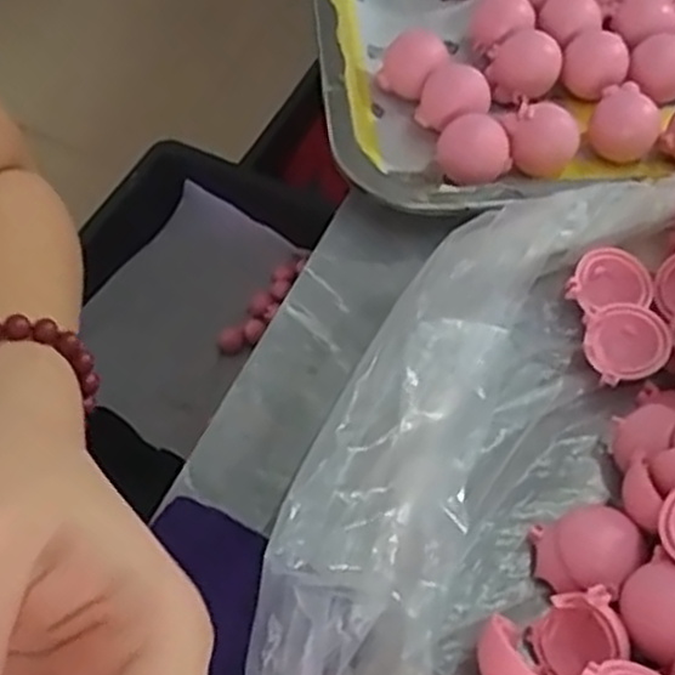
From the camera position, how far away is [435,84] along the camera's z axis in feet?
1.270

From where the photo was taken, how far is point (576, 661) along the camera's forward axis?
258 millimetres

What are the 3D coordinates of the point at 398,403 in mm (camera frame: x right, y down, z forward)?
(20, 21, 281)

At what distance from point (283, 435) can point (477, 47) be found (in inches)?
8.57

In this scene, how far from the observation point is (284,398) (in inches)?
12.28

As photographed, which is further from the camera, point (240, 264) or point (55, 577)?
point (240, 264)

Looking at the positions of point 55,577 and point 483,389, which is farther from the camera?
point 483,389

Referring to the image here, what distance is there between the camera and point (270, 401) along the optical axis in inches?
12.19

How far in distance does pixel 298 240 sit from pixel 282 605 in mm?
902

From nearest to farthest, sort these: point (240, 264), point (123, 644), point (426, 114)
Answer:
point (123, 644) < point (426, 114) < point (240, 264)

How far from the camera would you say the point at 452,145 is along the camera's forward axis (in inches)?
14.75

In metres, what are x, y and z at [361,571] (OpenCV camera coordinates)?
(0.007, 0.067, 0.248)

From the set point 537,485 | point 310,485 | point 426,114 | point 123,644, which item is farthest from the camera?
point 426,114

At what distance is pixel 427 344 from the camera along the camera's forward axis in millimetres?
299

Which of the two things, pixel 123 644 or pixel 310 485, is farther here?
pixel 310 485

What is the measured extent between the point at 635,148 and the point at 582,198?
0.203 ft

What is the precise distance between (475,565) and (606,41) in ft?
0.803

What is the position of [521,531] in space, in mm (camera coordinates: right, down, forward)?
(61, 64, 289)

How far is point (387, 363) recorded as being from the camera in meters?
0.290

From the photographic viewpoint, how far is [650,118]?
0.373 m

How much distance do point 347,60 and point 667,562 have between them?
10.14 inches

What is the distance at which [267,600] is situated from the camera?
23.2 centimetres

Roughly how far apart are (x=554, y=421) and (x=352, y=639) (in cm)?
11.4
